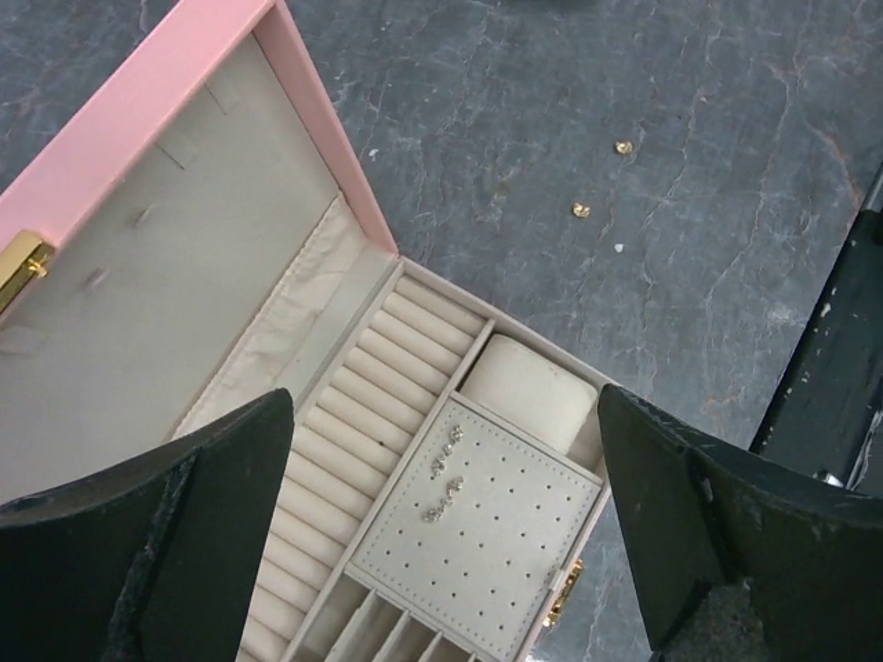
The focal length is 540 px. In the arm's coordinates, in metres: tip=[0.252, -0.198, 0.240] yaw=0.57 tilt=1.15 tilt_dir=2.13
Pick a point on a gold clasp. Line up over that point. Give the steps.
Gold clasp: pixel (556, 610)
Going straight down, the gripper lands at: (445, 442)
Gap right in the image ≈ 0.057 m
Gap up in the image ≈ -0.087 m
Image right, in the arm's axes = (cos(yaw), sin(yaw)) = (cos(0.57), sin(0.57)) = (0.842, 0.540)
Image up, in the arm's axes = (-sin(yaw), cos(yaw)) = (-0.540, 0.842)
Move = gap right * image right + gap up * image up = 0.057 * (0.842, 0.540) + (-0.087) * (-0.540, 0.842) = (0.095, -0.042) m
Target = tip + move = (0.252, -0.198) + (0.095, -0.042) = (0.347, -0.240) m
Length of the move = sqrt(0.095^2 + (-0.042)^2) = 0.104 m
Lined up to begin with (within 0.02 m)? 0.104 >= 0.02, so no
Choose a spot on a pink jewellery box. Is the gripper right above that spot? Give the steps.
Pink jewellery box: pixel (200, 261)
Going straight down, the gripper lands at: (445, 442)
Gap right in the image ≈ -0.095 m
Gap up in the image ≈ 0.062 m
Image right, in the arm's axes = (cos(yaw), sin(yaw)) = (cos(0.57), sin(0.57)) = (0.842, 0.540)
Image up, in the arm's axes = (-sin(yaw), cos(yaw)) = (-0.540, 0.842)
Move = gap right * image right + gap up * image up = -0.095 * (0.842, 0.540) + 0.062 * (-0.540, 0.842) = (-0.113, 0.001) m
Target = tip + move = (0.252, -0.198) + (-0.113, 0.001) = (0.139, -0.197) m
Length of the move = sqrt((-0.113)^2 + 0.001^2) = 0.113 m
Lined up (within 0.02 m)? 0.113 >= 0.02, so no
